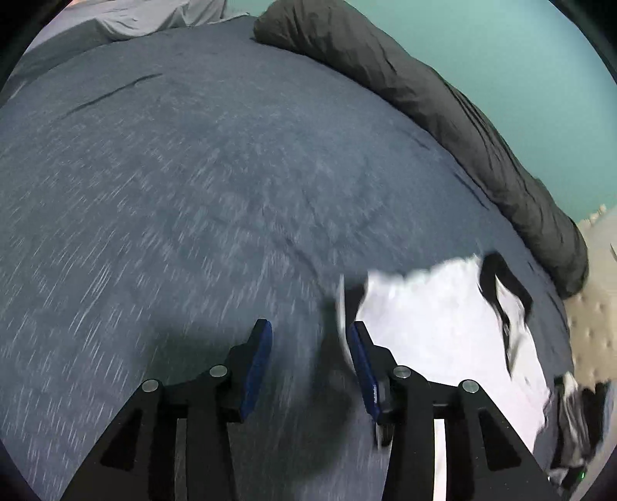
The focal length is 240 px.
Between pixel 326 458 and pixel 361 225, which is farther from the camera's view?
pixel 361 225

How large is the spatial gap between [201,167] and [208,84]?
0.211 meters

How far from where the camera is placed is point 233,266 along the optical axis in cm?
17.5

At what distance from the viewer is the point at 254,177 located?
8.99 inches

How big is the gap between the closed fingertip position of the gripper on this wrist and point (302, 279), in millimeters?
65

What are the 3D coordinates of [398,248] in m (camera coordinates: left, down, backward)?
(-0.102, -0.017, -0.263)

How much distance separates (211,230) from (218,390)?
0.462ft

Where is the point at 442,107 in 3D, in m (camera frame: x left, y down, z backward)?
(-0.380, -0.448, -0.495)

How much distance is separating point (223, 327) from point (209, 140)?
205mm

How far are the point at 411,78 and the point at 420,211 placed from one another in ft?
1.491

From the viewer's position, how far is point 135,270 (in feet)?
0.455

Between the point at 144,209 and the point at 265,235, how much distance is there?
0.110 metres

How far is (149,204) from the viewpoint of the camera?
0.164 metres

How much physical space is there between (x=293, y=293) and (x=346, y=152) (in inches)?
9.64

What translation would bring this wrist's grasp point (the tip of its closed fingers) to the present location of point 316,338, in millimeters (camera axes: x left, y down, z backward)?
(-5, 21, -38)

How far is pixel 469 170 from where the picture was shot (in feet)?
1.931

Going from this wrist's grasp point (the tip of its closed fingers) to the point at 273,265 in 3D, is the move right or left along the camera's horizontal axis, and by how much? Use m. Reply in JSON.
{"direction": "left", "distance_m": 0.029}

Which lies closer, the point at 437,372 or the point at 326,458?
the point at 326,458

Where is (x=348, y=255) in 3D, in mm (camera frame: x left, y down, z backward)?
(-36, -7, -225)

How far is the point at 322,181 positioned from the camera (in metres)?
0.268

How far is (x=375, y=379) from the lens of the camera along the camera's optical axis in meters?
0.081

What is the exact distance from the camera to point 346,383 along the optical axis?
0.159 meters

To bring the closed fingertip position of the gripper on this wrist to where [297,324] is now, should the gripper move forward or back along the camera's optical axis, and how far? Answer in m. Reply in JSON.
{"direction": "forward", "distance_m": 0.039}

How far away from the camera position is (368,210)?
0.902 ft

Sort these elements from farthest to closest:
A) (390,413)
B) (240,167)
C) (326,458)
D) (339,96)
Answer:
1. (339,96)
2. (240,167)
3. (326,458)
4. (390,413)

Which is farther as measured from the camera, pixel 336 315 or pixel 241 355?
pixel 336 315

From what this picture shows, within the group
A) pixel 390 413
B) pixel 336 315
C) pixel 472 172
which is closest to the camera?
pixel 390 413
